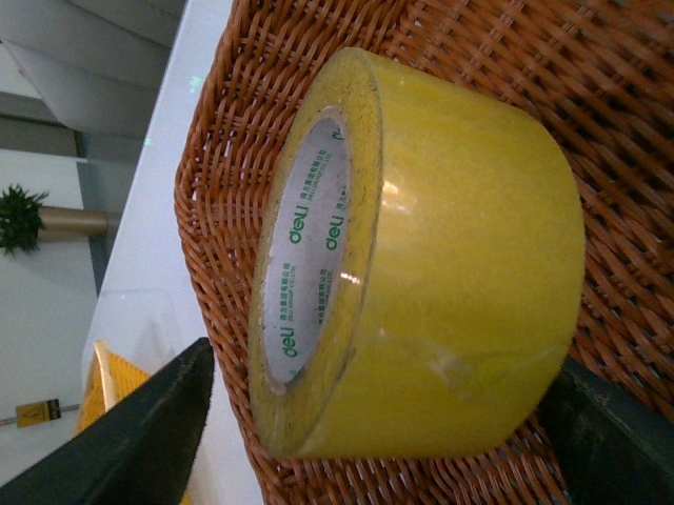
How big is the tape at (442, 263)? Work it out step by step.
Physical size: about 8.0 cm
Edge pixels: (391, 458), (447, 83)
Size in the image = sqrt((447 - 391)^2 + (458 - 83)^2) = 379 px
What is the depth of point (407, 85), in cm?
8.1
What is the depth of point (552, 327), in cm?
7.5
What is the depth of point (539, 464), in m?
0.136
